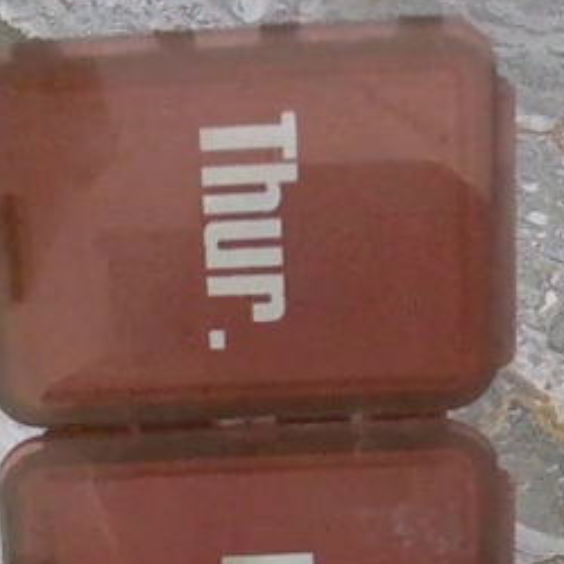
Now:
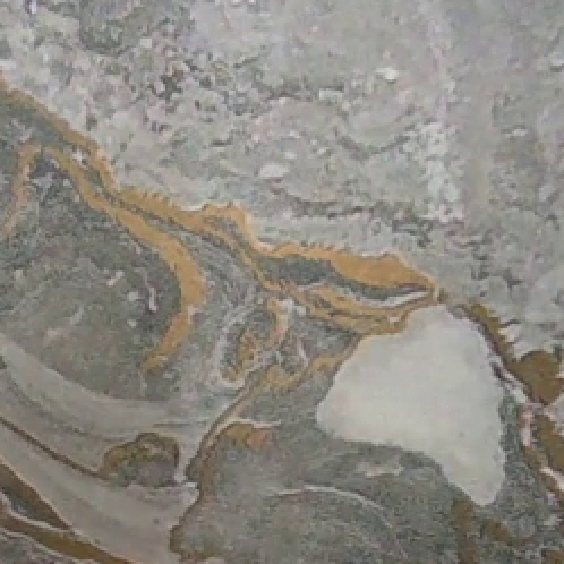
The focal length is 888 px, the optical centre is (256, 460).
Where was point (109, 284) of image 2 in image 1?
[548, 471]
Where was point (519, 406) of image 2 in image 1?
out of view
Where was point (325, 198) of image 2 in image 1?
out of view
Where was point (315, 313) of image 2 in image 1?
out of view
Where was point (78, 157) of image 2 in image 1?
[538, 403]
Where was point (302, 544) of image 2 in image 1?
out of view
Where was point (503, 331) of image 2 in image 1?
out of view
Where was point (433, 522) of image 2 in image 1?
out of view
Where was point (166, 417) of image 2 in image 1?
out of view
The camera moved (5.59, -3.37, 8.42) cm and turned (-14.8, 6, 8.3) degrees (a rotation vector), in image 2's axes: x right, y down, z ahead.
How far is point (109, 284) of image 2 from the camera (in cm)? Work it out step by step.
Same point in image 1: (548, 471)
Lens distortion: small
Without the rotation = (548, 471) rotated by (14.8, -6, -8.3) degrees = (438, 204)
Parallax in x = 438 - 109 = 329 px
Pixels from centre = 438 - 256 = 182 px
Depth = (focal length * move right - pixels from centre * move ahead) / parallax = (888 * 5.59 - 182 * 8.42) / 329 = (4963.92 - 1532.44) / 329 = 3431.48 / 329 = 10.4 cm
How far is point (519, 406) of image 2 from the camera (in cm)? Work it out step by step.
Same point in image 1: out of view, so can't triangulate
Depth by eye ≈ 9.3 cm
